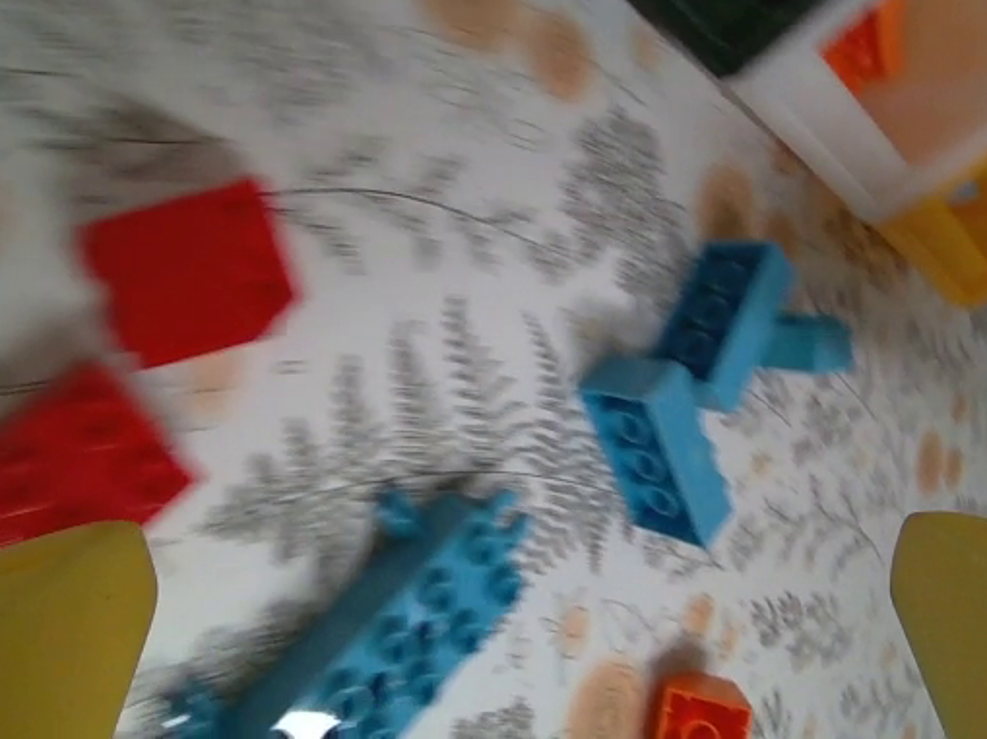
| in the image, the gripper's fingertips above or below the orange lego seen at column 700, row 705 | Above. |
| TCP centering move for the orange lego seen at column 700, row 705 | Right 68 millimetres, down 190 millimetres. |
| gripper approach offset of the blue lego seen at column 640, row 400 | 123 millimetres. |
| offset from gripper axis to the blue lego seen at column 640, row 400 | Right 38 millimetres, down 64 millimetres. |
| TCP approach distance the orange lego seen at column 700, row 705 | 109 millimetres. |
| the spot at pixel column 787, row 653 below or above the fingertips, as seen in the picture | Below. |
